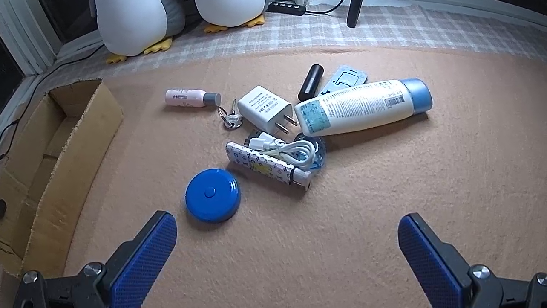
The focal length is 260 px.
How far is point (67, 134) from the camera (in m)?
0.302
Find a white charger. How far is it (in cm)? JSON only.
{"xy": [260, 106], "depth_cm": 26.1}
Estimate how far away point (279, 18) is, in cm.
42.1
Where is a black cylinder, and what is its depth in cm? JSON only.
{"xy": [307, 91], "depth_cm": 27.9}
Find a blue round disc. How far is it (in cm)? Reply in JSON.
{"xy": [213, 193], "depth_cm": 21.9}
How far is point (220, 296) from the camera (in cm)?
17.7
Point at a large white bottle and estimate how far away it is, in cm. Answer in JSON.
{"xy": [364, 106], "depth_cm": 23.8}
